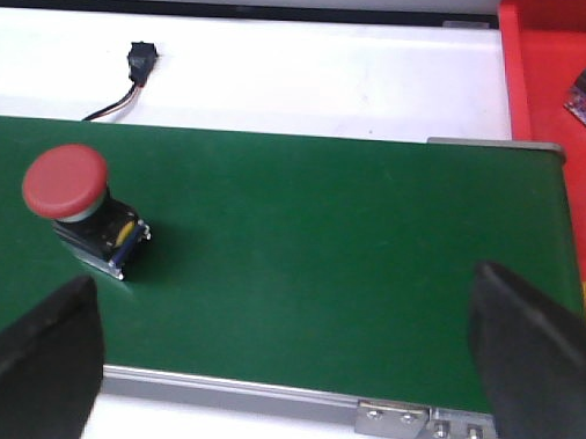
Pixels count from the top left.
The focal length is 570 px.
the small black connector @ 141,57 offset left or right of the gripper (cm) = left by 12
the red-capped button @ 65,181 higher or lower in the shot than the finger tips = higher
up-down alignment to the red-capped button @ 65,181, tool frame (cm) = down by 3
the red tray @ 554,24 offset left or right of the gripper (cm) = right by 22
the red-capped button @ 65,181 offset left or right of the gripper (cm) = left by 10
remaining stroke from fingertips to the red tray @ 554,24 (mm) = 377
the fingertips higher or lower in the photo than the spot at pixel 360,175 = lower
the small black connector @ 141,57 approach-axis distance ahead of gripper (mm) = 382
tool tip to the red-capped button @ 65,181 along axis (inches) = 5
